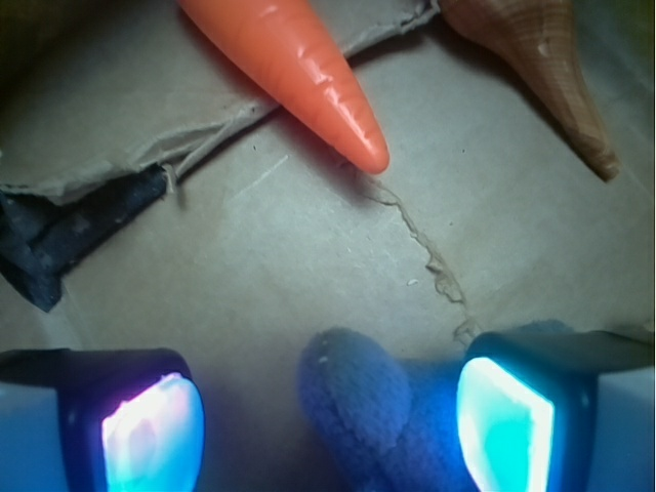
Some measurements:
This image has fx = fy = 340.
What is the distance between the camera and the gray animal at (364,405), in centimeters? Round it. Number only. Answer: 8
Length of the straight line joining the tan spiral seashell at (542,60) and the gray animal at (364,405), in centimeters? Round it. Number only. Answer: 10
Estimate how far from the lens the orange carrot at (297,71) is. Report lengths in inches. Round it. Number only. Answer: 3
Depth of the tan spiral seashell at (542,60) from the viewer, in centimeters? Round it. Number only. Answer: 8
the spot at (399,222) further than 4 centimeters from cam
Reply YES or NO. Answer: YES
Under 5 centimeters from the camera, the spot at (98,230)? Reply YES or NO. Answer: NO
